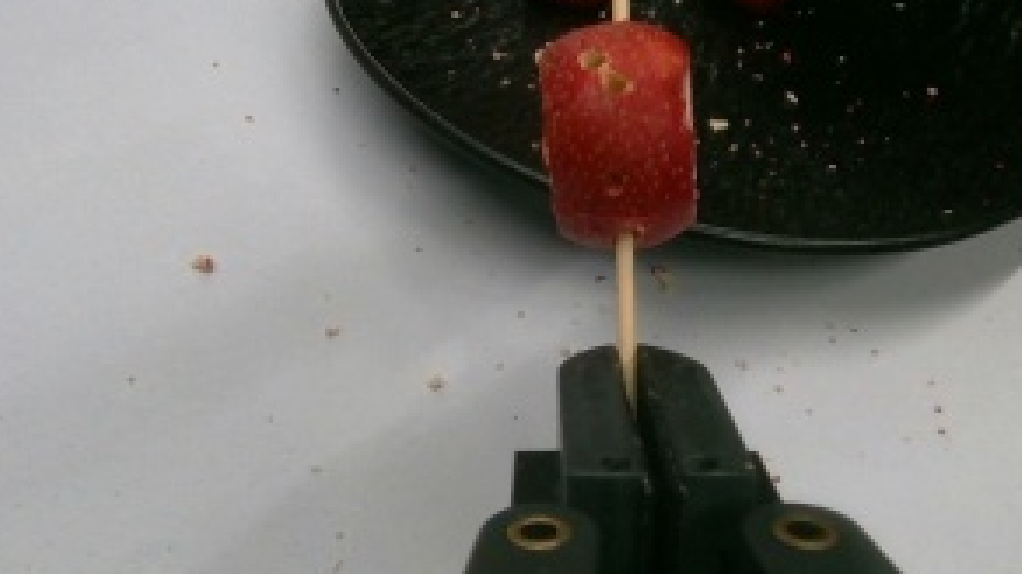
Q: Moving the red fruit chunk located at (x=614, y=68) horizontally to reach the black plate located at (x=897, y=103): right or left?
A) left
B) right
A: B) right
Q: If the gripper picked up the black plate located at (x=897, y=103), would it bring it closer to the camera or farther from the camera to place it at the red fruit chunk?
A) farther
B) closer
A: B) closer
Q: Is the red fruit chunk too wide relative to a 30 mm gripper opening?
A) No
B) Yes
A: A) No
